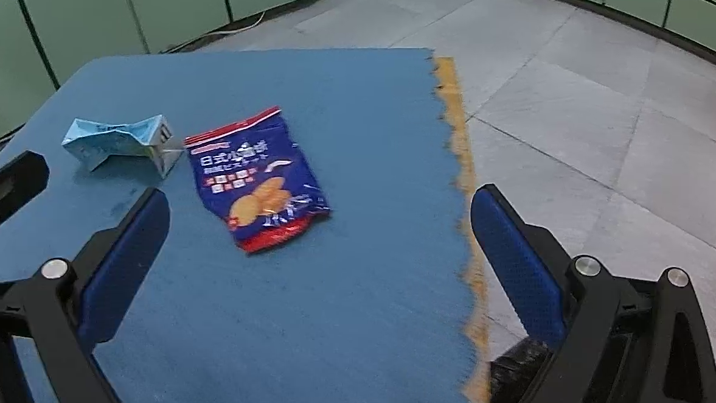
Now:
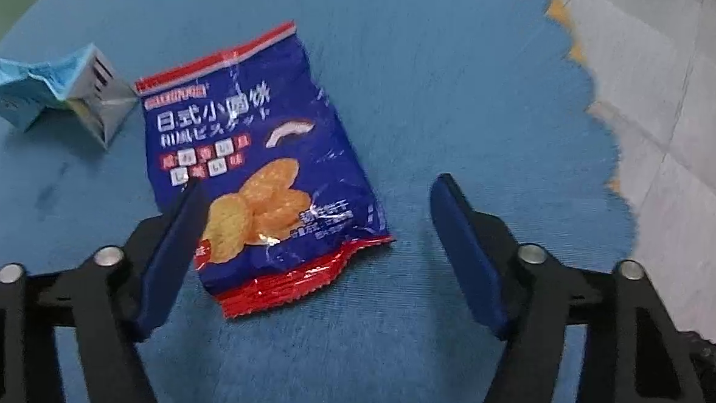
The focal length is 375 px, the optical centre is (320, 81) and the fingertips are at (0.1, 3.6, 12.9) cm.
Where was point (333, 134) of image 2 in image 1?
[302, 165]
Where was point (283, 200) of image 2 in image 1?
[276, 194]
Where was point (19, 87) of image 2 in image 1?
[100, 138]
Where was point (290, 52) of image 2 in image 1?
[276, 123]
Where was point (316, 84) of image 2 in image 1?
[291, 140]
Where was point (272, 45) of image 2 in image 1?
[266, 119]
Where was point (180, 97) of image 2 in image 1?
[213, 148]
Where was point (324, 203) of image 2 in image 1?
[297, 195]
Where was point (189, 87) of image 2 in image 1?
[218, 142]
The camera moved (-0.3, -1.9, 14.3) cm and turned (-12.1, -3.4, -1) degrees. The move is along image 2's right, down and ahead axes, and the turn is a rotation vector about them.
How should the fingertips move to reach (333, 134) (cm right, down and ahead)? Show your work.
In image 1: (302, 165)
Lens distortion: small
With the camera's turn undone = (302, 165) rotated by (12.1, 3.4, 1) degrees = (324, 84)
Shift in y = 84 - 134 = -50 px
Pixels from centre = 84 - 81 = 3 px
Depth = (focal length * move down - pixels from centre * move ahead) / shift = (375 * (-1.9) - 3 * 14.3) / (-50) = (-712.5 - 42.9) / (-50) = -755.4 / (-50) = 15.1 cm
Right of the camera = (x - centre x) * depth / focal length = (333 - 320) * 15.1 / 375 = 0.5 cm
Down from the camera = (y - centre y) * depth / focal length = (134 - 81) * 15.1 / 375 = 2.1 cm
From the fingertips = (right, down, depth) - fingertips = (0.5, 2.1, 15.1) - (0.1, 3.6, 12.9) = (0.4, -1.5, 2.2) cm
Between the fingers? no
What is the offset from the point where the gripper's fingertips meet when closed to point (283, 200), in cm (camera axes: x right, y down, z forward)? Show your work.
In image 1: (276, 194)
Lens distortion: small
With the camera's turn undone = (276, 194) rotated by (12.1, 3.4, 1) degrees = (299, 111)
Shift in y = 111 - 200 = -89 px
Pixels from centre = 111 - 81 = 30 px
Depth = (focal length * move down - pixels from centre * move ahead) / shift = (375 * (-1.9) - 30 * 14.3) / (-89) = (-712.5 - 429) / (-89) = -1141.5 / (-89) = 12.8 cm
Right of the camera = (x - centre x) * depth / focal length = (283 - 320) * 12.8 / 375 = -1.3 cm
Down from the camera = (y - centre y) * depth / focal length = (200 - 81) * 12.8 / 375 = 4.1 cm
From the fingertips = (right, down, depth) - fingertips = (-1.3, 4.1, 12.8) - (0.1, 3.6, 12.9) = (-1.4, 0.5, -0.1) cm
Between the fingers? yes
